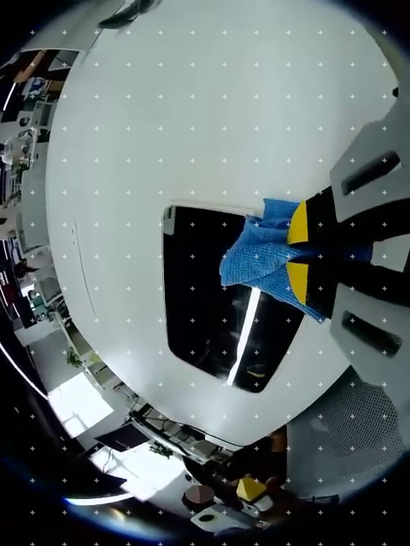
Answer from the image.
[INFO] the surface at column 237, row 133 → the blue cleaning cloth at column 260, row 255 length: 11 cm
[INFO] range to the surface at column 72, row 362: 289 cm
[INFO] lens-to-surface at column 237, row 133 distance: 12 cm
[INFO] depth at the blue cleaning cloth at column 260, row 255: 11 cm
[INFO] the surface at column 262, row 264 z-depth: 11 cm
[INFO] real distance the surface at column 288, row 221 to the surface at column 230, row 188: 6 cm
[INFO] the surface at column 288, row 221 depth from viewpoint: 11 cm
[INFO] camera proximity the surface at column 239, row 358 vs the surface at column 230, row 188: The surface at column 230, row 188
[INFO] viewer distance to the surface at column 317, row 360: 14 cm
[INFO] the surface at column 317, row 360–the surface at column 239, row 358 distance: 9 cm
